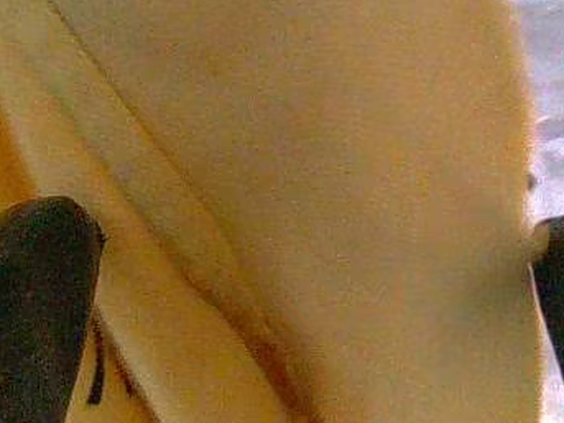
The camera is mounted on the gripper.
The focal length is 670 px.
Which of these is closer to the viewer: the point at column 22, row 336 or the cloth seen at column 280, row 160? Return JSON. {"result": "point at column 22, row 336"}
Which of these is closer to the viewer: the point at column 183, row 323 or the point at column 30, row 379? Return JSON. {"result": "point at column 30, row 379"}
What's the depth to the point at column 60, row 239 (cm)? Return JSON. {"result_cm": 8.8}
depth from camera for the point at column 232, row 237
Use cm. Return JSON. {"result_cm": 10.6}
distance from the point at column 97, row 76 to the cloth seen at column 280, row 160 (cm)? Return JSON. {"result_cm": 2.8}
